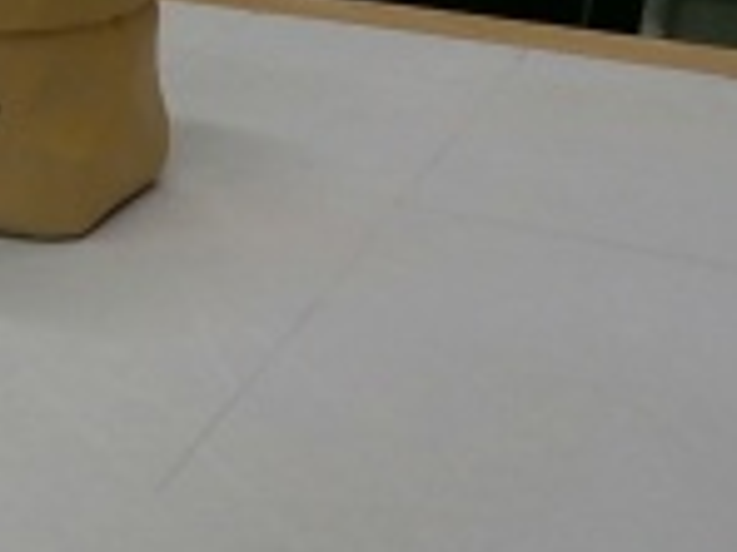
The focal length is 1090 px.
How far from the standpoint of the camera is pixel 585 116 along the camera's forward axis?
381 mm

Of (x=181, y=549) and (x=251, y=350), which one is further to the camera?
(x=251, y=350)

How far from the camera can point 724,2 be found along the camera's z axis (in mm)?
1670

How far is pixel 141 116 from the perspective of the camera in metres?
0.300

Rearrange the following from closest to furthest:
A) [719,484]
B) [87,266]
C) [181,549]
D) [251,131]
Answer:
[181,549] → [719,484] → [87,266] → [251,131]

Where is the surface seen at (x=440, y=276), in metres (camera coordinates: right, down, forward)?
(0.019, 0.000, 0.284)

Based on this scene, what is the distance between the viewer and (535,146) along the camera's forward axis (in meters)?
0.358

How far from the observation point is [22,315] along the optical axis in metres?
0.262

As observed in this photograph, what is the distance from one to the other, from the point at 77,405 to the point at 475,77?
0.236 metres

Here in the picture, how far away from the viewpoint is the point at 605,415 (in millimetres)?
234

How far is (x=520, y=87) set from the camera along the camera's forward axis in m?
0.406

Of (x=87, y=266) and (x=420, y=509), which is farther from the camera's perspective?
(x=87, y=266)

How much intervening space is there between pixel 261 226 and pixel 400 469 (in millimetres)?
109

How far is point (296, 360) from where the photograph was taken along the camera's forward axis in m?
0.249

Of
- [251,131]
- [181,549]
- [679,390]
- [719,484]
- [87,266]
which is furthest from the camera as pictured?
[251,131]

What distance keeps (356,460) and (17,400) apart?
2.98 inches

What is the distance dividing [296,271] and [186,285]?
0.029 metres

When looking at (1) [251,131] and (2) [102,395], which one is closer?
(2) [102,395]

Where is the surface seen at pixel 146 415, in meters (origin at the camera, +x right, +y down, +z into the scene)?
(-0.047, 0.030, 0.229)

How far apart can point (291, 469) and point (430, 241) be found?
0.336ft

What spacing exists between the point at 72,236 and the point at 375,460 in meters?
0.121

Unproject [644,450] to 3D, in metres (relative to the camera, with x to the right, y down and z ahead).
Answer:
(0.057, 0.036, 0.224)

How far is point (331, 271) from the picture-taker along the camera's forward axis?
0.932 feet
